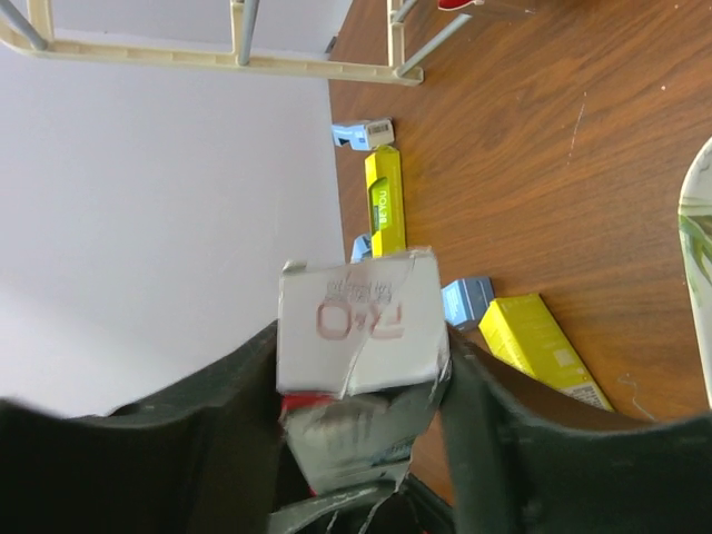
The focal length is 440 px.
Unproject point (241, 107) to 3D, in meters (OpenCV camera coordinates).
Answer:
(-0.234, -0.316, 0.827)

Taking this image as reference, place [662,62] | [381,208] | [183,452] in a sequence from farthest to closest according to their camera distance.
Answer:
[381,208] → [662,62] → [183,452]

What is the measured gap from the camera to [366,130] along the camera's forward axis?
0.543 meters

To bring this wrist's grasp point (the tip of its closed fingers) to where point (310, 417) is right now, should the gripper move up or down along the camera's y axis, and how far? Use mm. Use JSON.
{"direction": "down", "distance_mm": 23}

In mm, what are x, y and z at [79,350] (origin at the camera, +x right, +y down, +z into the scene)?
(-471, 127, 714)

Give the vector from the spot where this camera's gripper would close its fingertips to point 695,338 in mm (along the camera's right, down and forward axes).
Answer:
(168, 15, 68)

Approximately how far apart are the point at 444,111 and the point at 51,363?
71.3cm

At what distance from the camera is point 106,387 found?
72.2 centimetres

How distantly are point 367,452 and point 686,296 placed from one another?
0.602 ft

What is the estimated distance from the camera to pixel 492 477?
3.13 inches

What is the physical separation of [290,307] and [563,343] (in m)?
0.241

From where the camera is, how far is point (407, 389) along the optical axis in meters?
0.117

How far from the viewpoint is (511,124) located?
1.117 ft

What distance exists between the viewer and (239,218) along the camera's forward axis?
31.90 inches

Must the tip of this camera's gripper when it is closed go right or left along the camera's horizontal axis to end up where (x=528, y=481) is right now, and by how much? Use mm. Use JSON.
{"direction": "right", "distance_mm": 25}

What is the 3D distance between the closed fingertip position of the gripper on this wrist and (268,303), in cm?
68.9

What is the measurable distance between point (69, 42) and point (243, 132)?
1.511ft

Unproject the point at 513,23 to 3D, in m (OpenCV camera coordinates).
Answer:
(0.113, -0.190, 0.329)

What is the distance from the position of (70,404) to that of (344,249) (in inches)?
20.74

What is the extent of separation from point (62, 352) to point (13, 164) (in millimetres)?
317

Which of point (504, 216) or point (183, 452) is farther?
point (504, 216)

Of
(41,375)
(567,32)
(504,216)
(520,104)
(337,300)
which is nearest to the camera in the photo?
(337,300)

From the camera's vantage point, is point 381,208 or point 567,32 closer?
point 567,32

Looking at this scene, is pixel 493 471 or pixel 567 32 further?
pixel 567 32

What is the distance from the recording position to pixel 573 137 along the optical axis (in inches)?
11.11

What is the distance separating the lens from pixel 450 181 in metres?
0.437

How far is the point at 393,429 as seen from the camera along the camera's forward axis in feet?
0.460
